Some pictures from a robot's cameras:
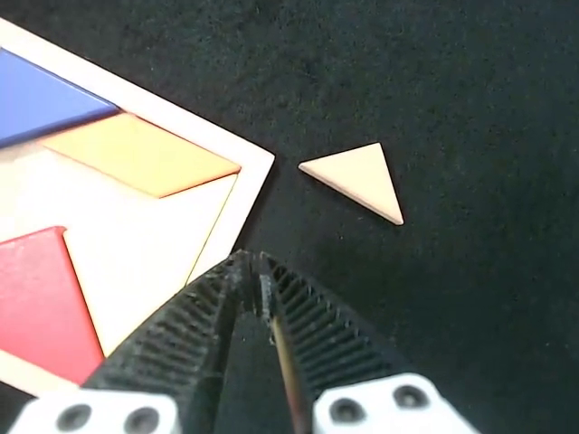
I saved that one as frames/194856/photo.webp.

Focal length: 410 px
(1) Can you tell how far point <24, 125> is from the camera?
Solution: approx. 0.159 meters
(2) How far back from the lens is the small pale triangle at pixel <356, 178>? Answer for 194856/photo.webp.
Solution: approx. 0.171 meters
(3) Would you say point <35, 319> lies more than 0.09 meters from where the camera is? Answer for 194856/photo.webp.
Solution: yep
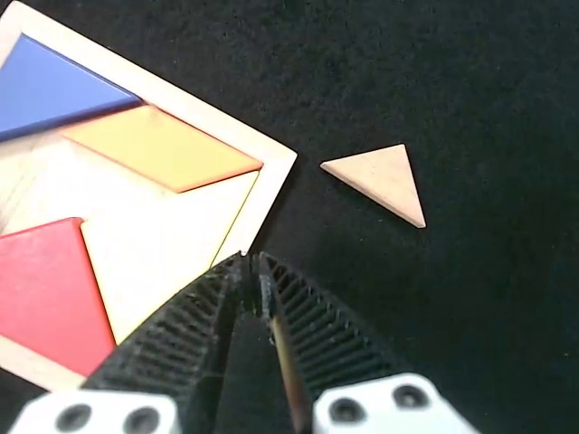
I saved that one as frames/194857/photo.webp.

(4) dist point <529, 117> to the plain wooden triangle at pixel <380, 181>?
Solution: approx. 0.076 meters
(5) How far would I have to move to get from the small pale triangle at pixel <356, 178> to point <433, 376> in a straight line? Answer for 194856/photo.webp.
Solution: approx. 0.090 meters
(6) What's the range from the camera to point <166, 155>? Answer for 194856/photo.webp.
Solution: approx. 0.164 meters
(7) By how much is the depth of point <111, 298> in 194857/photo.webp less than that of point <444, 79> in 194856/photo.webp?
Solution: 0.025 meters
